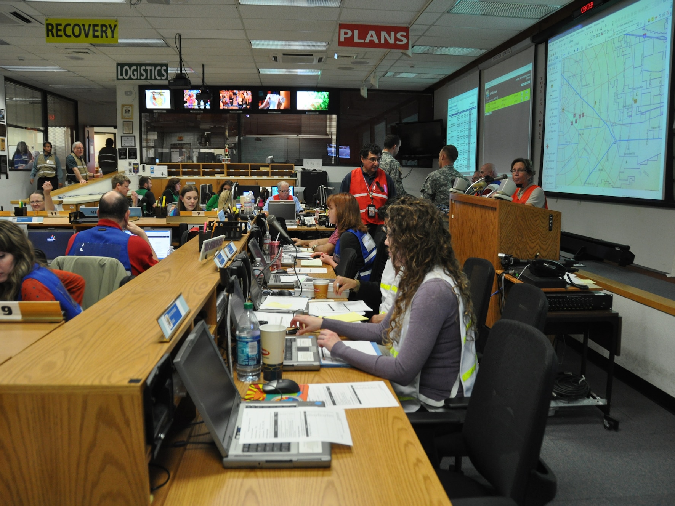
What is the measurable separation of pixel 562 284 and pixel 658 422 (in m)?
0.97

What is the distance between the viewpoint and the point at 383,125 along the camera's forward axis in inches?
442

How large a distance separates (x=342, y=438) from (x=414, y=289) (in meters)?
0.74

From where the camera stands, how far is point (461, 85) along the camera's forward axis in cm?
918

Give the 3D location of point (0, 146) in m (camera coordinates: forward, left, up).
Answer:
(9.99, 6.41, 2.02)

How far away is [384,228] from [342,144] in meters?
9.43

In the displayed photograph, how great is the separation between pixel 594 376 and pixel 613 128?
2.38 meters

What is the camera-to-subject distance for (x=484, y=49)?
7.61 meters

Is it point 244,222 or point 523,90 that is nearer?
point 244,222

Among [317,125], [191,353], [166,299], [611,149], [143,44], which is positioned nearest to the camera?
[191,353]

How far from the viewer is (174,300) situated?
1331 millimetres

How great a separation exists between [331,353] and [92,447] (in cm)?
110

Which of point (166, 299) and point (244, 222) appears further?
point (244, 222)

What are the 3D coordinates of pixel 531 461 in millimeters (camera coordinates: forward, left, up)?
(1261, -472, -508)

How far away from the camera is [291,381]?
167cm

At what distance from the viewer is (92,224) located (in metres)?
5.13

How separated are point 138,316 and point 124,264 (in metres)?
2.31

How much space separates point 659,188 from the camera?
4.23 metres

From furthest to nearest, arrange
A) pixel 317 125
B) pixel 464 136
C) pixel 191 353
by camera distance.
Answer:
pixel 317 125 > pixel 464 136 > pixel 191 353

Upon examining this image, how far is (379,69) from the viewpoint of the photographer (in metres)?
9.05

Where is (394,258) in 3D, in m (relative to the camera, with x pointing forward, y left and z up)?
(2.05, -0.23, -0.02)

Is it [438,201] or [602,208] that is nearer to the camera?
[602,208]

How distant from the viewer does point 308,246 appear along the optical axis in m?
5.17
